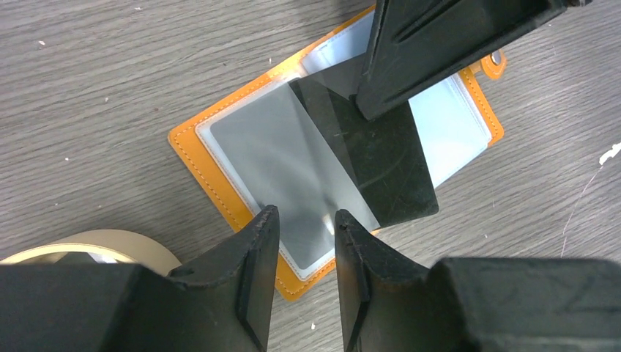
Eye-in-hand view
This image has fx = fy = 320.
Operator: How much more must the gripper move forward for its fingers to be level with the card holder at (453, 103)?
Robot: about 5.8 cm
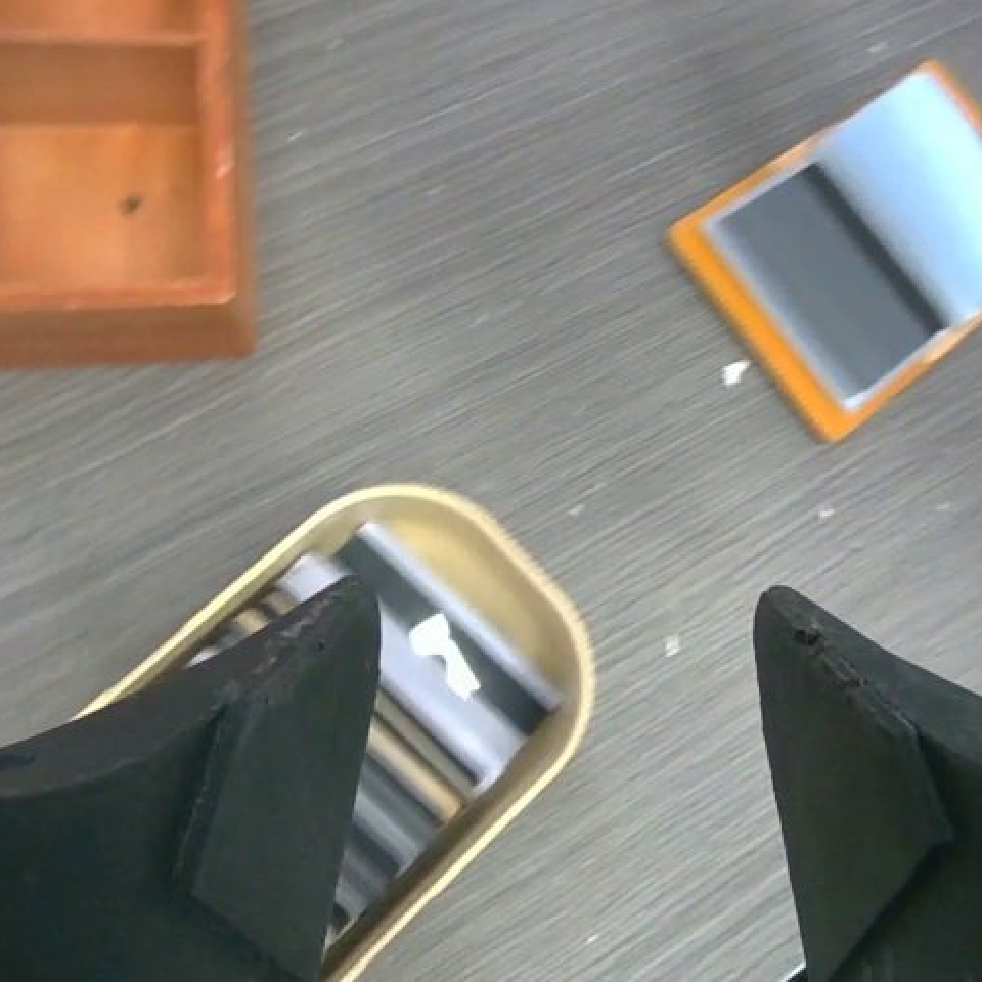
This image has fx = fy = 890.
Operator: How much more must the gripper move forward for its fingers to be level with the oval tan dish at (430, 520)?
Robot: about 8.8 cm
